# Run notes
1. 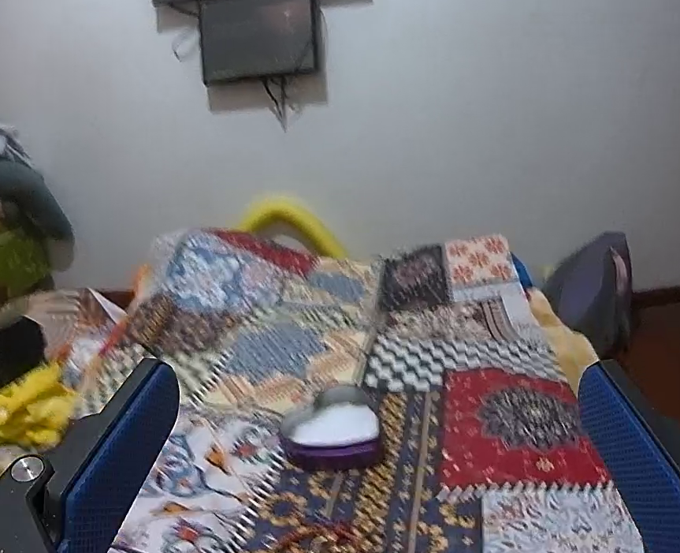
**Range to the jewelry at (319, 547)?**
About 33.3 cm

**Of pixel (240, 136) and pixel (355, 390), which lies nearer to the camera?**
Pixel (355, 390)

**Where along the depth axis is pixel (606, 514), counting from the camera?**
About 30.1 cm

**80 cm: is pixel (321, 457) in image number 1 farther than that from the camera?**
No

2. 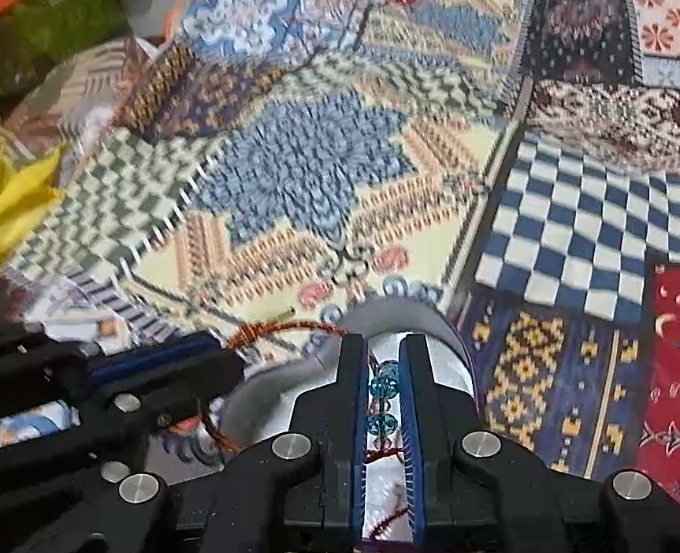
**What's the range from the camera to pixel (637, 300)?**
About 19.7 cm

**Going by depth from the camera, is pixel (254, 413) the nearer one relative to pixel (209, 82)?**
Yes

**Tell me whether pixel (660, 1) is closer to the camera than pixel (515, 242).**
No

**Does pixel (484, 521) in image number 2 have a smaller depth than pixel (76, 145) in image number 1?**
Yes

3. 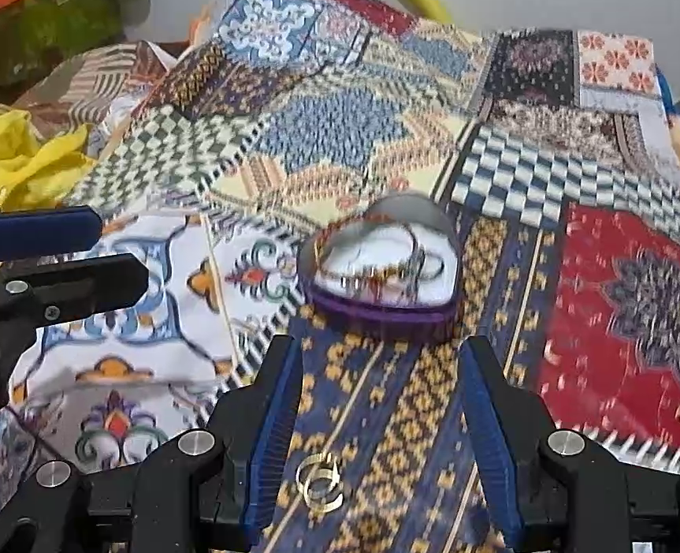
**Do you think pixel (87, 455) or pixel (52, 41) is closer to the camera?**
Pixel (87, 455)

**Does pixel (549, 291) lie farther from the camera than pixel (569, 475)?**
Yes

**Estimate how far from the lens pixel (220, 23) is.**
About 60.5 cm

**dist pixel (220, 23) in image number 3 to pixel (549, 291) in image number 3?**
About 57.3 cm

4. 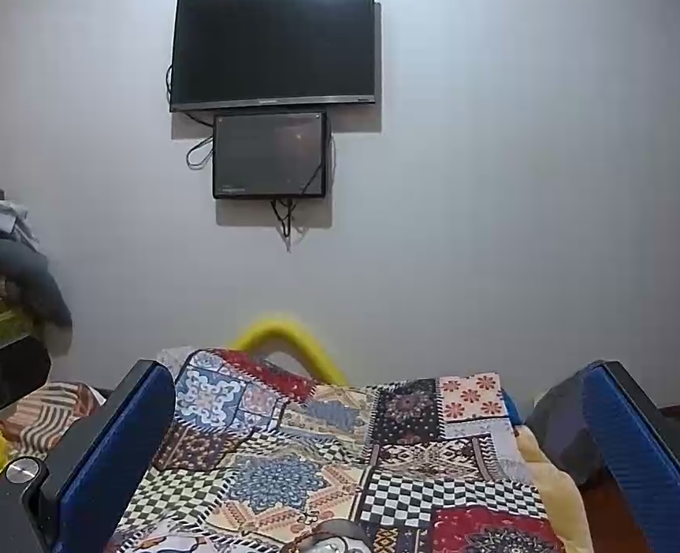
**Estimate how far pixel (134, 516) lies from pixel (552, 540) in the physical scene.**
About 52.3 cm

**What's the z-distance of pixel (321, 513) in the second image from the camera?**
About 6.9 cm

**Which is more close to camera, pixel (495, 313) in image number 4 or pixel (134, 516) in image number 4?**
Pixel (134, 516) in image number 4

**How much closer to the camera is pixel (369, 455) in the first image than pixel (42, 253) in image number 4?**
132.9 cm

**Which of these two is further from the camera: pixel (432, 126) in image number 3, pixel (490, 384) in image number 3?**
Pixel (432, 126) in image number 3

